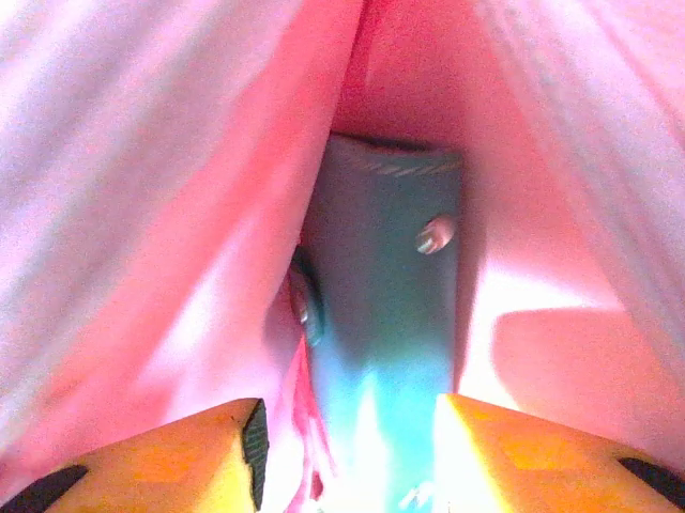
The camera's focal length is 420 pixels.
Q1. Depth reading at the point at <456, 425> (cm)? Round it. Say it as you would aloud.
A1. eight centimetres

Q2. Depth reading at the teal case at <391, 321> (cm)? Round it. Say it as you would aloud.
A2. nine centimetres

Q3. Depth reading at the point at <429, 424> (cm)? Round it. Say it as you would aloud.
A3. ten centimetres

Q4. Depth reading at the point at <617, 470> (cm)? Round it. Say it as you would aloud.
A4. six centimetres

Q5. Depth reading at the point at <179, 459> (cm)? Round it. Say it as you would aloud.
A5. seven centimetres

